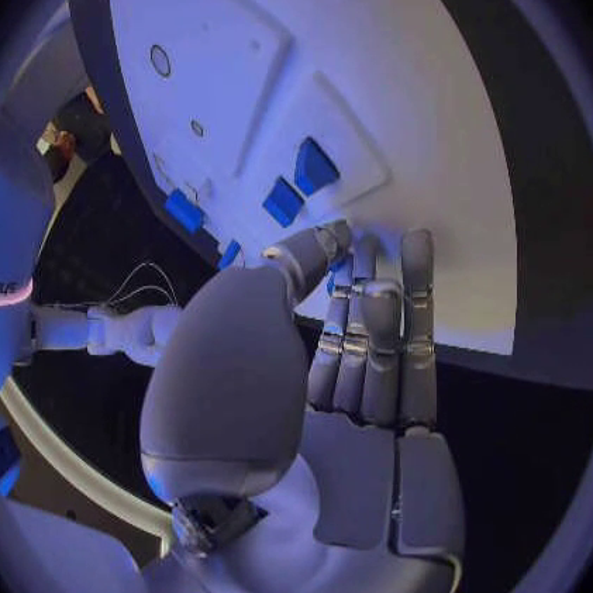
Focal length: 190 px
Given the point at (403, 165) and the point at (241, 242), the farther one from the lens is the point at (241, 242).
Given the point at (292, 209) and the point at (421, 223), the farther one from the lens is the point at (292, 209).
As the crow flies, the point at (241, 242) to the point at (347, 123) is twenty-one centimetres.
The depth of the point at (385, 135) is seven centimetres.
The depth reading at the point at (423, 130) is six centimetres.
